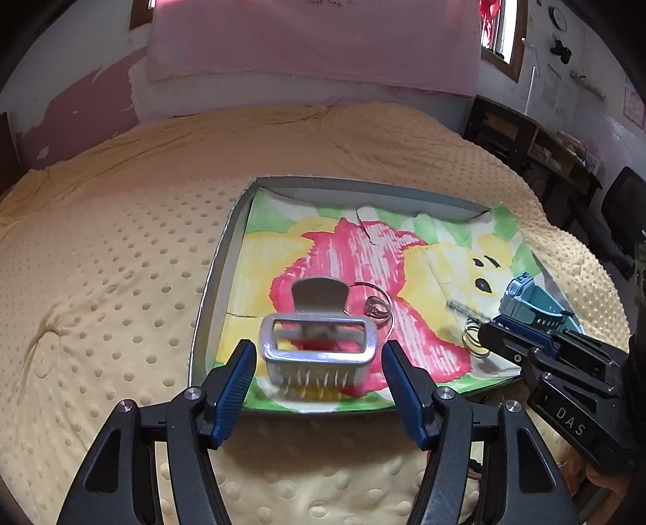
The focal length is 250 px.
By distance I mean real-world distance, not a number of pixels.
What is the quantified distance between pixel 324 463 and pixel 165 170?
565mm

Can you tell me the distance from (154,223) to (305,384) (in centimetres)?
24.2

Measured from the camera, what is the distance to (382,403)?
10.7 cm

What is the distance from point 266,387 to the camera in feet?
0.362

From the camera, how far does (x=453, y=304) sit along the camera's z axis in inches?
7.82

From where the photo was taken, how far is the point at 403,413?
3.11 inches

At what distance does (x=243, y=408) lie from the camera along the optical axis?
0.097 meters

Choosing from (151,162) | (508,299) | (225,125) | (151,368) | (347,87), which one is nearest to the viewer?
(151,368)

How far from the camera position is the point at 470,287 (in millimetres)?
216

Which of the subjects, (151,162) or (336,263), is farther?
(151,162)

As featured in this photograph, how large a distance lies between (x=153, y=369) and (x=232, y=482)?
8.8 centimetres

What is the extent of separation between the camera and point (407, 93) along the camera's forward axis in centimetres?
75.4

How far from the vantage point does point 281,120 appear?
2.252 feet

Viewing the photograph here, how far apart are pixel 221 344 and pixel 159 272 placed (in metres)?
0.096

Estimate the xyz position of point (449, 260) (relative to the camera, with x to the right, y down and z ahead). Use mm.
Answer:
(139, -22, 241)

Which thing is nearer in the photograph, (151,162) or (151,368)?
(151,368)

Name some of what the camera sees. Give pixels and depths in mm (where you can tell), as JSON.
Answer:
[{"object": "yellow dimpled bedspread", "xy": [100, 283]}, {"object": "silver hair clip", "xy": [319, 343], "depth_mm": 129}, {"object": "tray", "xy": [219, 258], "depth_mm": 174}]

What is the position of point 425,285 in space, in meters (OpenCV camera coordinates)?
(0.096, 0.004, 0.212)
